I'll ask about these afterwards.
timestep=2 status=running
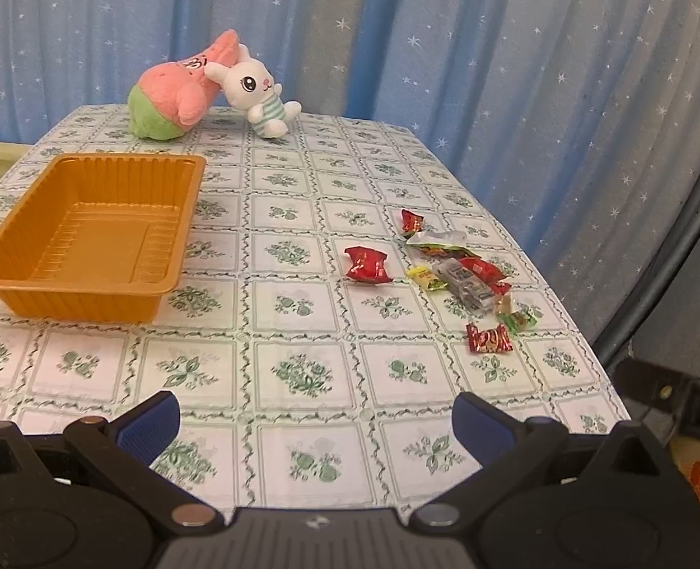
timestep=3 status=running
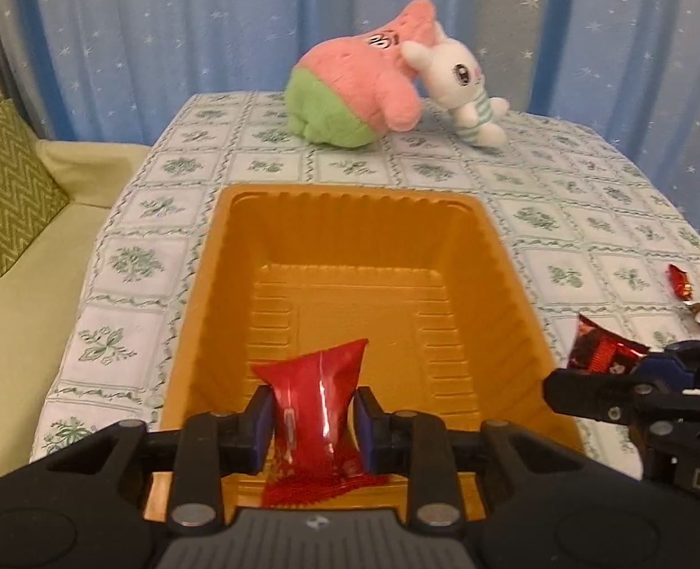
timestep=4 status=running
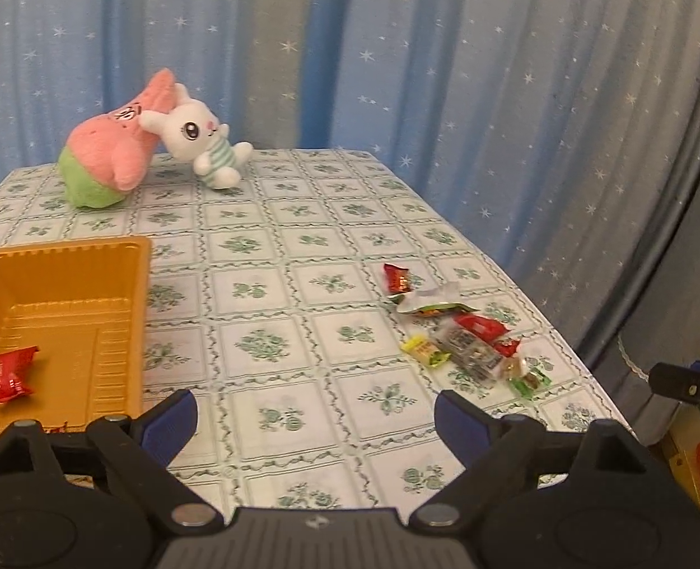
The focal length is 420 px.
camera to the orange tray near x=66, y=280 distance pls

I'd say 38.6 cm.

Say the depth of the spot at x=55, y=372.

Roughly 32.1 cm.

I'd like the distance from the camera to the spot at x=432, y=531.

Around 5.7 cm.

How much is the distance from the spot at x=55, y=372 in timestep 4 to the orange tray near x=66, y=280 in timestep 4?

11.6 cm or so.

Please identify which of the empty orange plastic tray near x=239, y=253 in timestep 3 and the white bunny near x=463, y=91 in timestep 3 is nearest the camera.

It's the empty orange plastic tray.

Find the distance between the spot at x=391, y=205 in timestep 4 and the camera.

70.6 cm from the camera.

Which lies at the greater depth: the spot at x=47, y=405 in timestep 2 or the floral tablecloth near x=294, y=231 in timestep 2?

The floral tablecloth near x=294, y=231 in timestep 2 is further away.

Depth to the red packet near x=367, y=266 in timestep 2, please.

The red packet near x=367, y=266 in timestep 2 sits about 46.0 cm away.

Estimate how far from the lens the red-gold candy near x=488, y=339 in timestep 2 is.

Its depth is about 43.4 cm.

